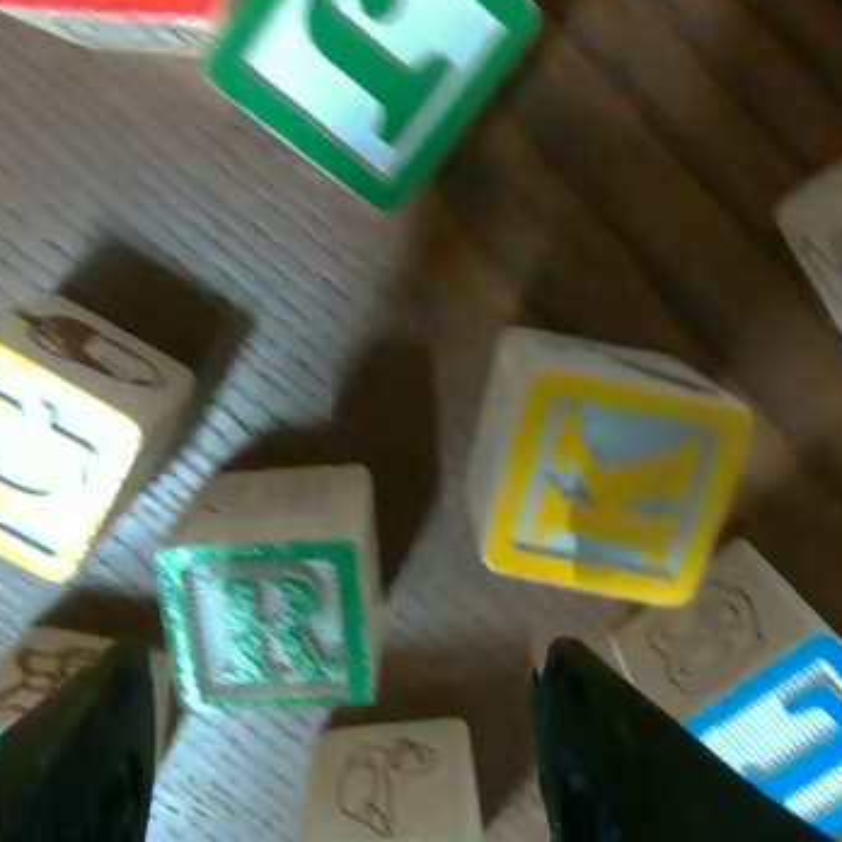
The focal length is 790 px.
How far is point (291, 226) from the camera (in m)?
0.129
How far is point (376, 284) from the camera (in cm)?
13.1
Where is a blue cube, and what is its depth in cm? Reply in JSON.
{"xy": [816, 734], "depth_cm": 11.3}
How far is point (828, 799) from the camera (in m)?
0.116
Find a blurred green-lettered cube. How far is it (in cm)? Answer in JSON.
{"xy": [267, 623], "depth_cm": 11.6}
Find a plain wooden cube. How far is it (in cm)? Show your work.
Pixel: (390, 782)
Edges: (308, 779), (475, 779)
Size in the image = 475 − 308 = 167 px
Physical size ≈ 3.0 cm
Distance from the camera = focal length × physical size / size in the image = 790 × 3.0 / 167 = 14.2 cm
